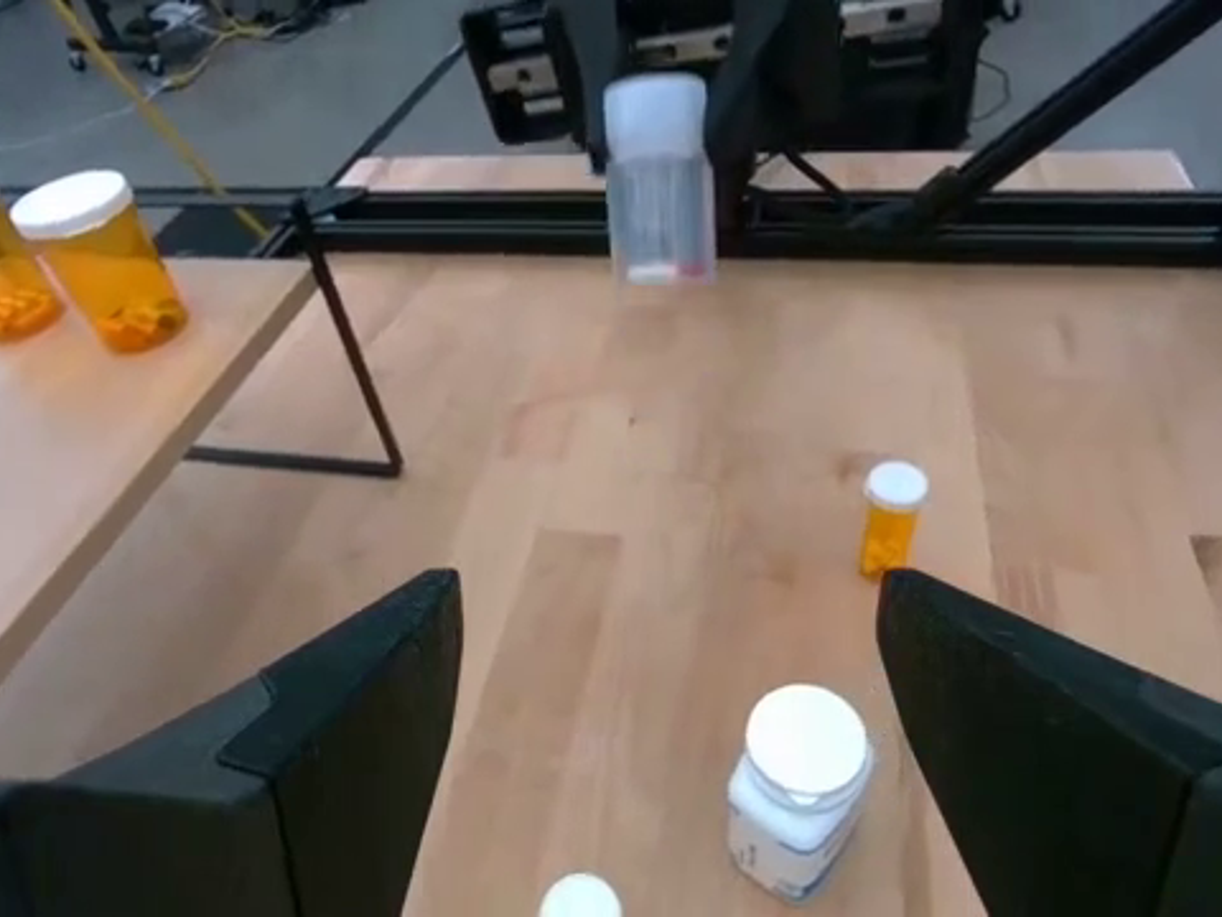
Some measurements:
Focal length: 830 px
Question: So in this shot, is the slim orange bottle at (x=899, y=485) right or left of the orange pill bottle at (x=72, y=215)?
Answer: right

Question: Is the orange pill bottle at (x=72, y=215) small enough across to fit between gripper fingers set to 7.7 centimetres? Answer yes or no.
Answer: yes

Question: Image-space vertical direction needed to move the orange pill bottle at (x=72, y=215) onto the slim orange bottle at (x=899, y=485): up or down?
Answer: down

